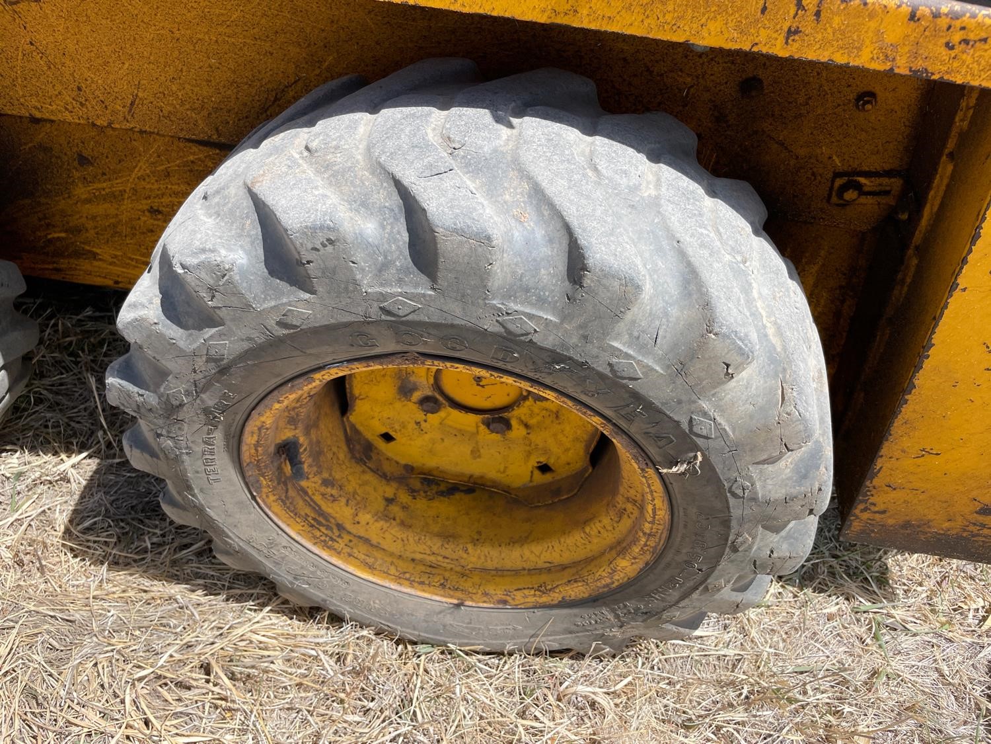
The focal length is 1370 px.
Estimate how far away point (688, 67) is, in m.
1.580
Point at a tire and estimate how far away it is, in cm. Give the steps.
Pixel: (513, 297)
Opposite edges: (156, 248), (826, 407)
Span in the image = √((826 − 156)² + (407 − 248)²) = 689 px
Actual span ≈ 73.0 cm
Distance from the camera = focal length × actual span / span in the image = 1370 × 73.0 / 689 = 145.2 cm
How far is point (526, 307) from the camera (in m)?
1.404
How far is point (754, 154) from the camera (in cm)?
164.0
